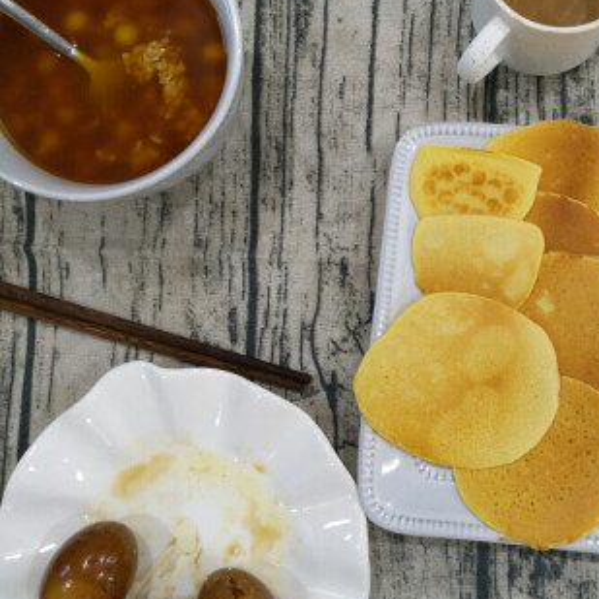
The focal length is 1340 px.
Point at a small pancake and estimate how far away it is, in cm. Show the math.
Location: (460, 380)
Edge pixels: (355, 377), (559, 386)
Size in the image = √((559 - 355)² + (386 - 377)²) = 204 px
Physical size ≈ 9.2 cm
Distance from the camera = focal length · physical size / size in the image = 1340 · 9.2 / 204 = 60.4 cm
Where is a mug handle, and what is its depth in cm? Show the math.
Location: (483, 51)
Edge pixels: (466, 80), (503, 20)
Size in the image = √((503 - 466)² + (80 - 20)²) = 70 px
Physical size ≈ 3.1 cm
Distance from the camera = focal length · physical size / size in the image = 1340 · 3.1 / 70 = 59.3 cm
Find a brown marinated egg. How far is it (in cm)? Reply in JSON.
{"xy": [88, 576], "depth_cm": 58.6}
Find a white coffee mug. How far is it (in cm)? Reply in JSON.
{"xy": [541, 37], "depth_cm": 59.0}
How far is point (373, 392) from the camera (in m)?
0.606
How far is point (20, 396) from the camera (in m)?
0.640
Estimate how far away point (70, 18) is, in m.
0.578
